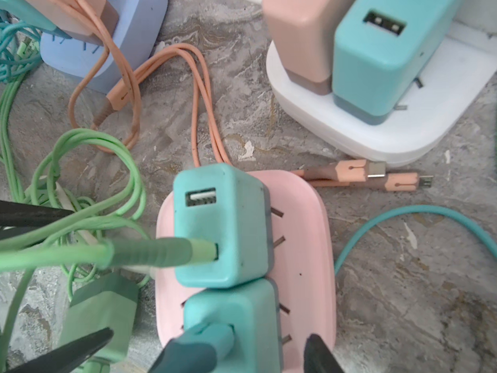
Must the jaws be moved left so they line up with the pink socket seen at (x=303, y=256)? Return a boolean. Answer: false
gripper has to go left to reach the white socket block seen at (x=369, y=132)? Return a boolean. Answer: false
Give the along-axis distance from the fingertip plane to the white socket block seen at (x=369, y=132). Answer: Estimated 0.060 m.
